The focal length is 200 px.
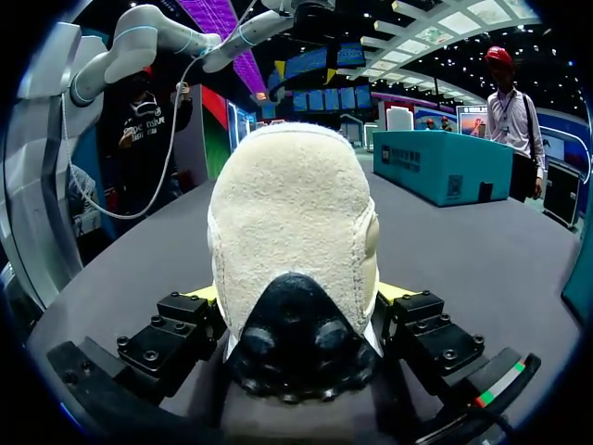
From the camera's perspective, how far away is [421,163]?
1.127 feet

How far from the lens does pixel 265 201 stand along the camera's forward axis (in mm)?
73

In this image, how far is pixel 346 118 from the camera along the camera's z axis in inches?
240.80

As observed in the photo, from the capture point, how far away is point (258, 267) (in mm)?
70

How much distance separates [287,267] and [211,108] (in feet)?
18.403

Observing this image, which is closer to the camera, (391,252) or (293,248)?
(293,248)

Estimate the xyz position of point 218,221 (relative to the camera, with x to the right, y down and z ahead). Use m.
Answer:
(-0.034, 0.003, 0.075)

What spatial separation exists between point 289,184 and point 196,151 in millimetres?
4973

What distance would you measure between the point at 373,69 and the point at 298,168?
25.837 feet

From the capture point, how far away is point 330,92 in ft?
19.088

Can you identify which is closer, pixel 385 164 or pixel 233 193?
pixel 233 193

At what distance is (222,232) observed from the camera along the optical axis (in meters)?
0.074

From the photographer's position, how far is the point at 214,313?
0.268ft

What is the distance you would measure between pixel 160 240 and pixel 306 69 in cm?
683.1

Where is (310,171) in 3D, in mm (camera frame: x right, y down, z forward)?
(4, -16, 73)

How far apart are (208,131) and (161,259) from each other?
5132 millimetres

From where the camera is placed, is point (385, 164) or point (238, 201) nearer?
point (238, 201)

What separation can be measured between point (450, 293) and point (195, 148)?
503.5cm

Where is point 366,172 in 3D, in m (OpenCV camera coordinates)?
(0.223, -0.138, 0.633)

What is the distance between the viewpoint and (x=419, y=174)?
35.7cm

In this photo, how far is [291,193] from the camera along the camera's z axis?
73mm

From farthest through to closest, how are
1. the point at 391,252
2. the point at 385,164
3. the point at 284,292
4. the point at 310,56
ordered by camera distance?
the point at 310,56
the point at 385,164
the point at 391,252
the point at 284,292

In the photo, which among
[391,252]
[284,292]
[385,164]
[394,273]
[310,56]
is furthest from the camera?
[310,56]
